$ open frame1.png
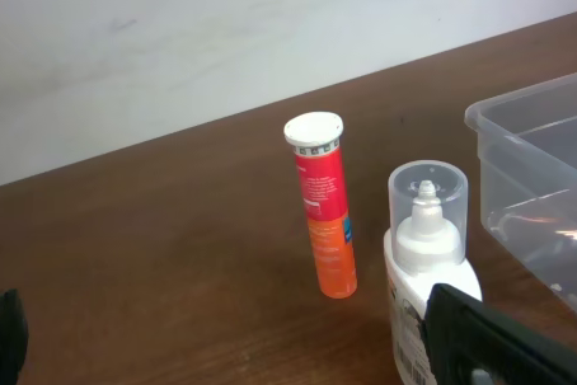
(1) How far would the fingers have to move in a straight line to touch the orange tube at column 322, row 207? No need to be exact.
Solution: Around 17 centimetres
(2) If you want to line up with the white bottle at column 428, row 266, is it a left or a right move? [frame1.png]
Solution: Right
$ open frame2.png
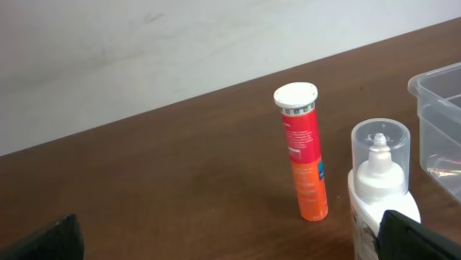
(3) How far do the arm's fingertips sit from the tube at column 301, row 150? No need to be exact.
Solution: Around 17 centimetres
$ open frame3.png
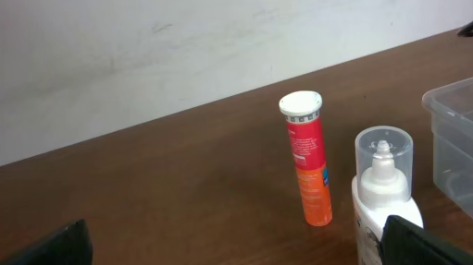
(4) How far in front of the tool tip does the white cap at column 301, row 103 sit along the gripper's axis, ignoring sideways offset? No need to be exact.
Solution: Around 15 centimetres
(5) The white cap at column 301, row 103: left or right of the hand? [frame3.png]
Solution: Right
